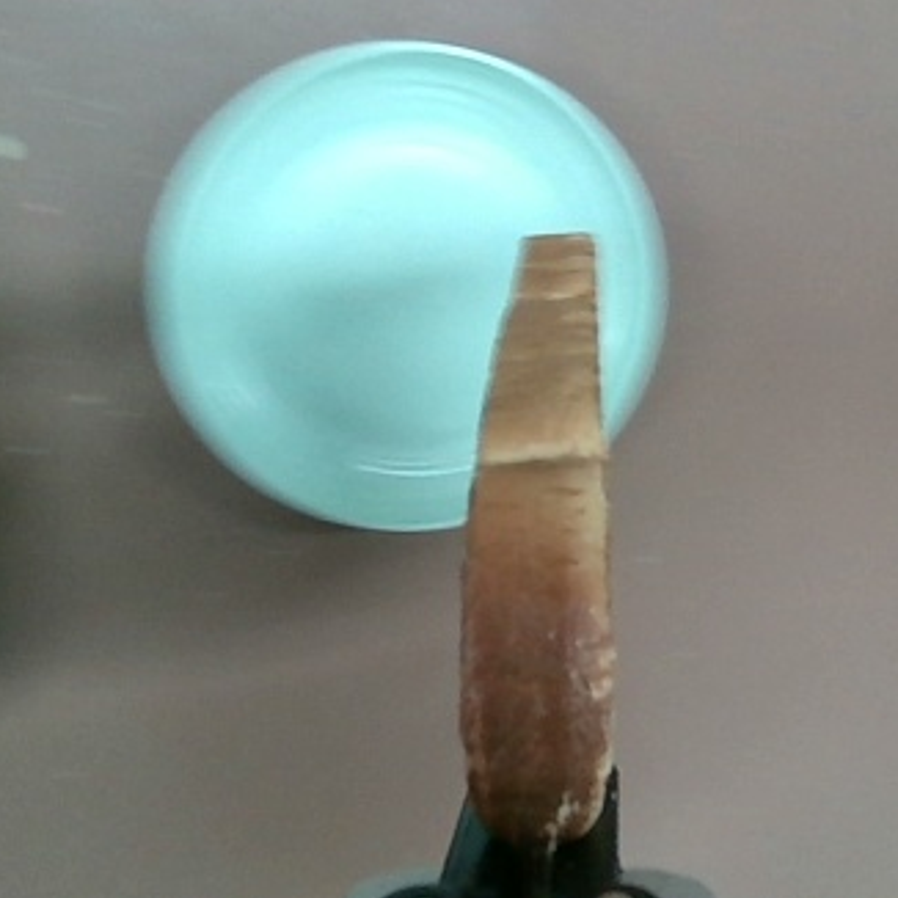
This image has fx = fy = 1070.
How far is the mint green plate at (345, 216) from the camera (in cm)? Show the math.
Real size ≈ 20.8 cm
Edge pixels: (180, 407), (622, 147)
Size in pixels = sqrt((622 - 180)^2 + (407 - 147)^2) = 513 px
Depth = focal length * real size / size in pixels = 1070 * 20.8 / 513 = 43.4 cm
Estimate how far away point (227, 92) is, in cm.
41.1
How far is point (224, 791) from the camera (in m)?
0.496
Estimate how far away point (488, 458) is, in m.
0.144
